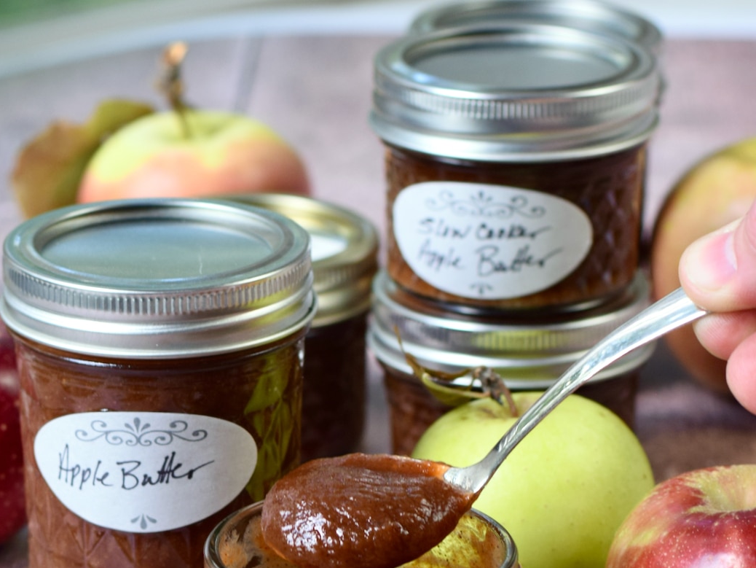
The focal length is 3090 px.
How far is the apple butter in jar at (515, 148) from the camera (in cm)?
75.6
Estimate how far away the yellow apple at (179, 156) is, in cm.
91.0
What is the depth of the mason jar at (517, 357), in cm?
77.7
